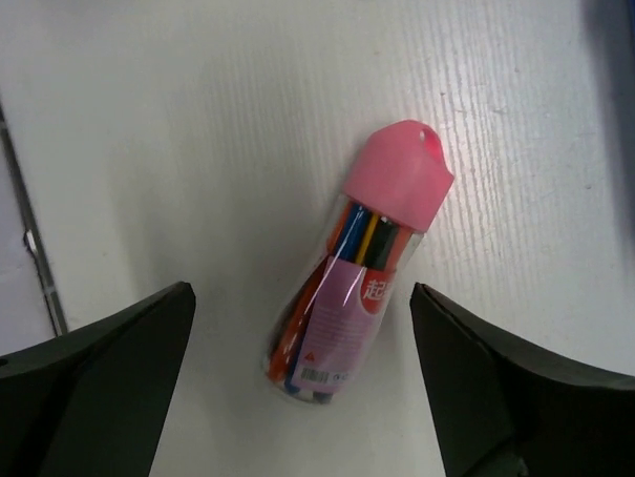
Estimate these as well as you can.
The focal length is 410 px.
Comparing how far pixel [160, 320] and pixel [410, 173] are from the camera, the farther is pixel [410, 173].
In camera coordinates, pixel [401, 414] has a depth of 22 centimetres.
The image puts pixel [68, 42] at a depth of 21 centimetres.
Pixel [371, 16] sits 19 centimetres from the camera.
Between pixel [219, 207] and pixel [164, 292], the one lying at greater depth is pixel [219, 207].
Straight-line distance, pixel [410, 173] to pixel [219, 207]: 10 centimetres.
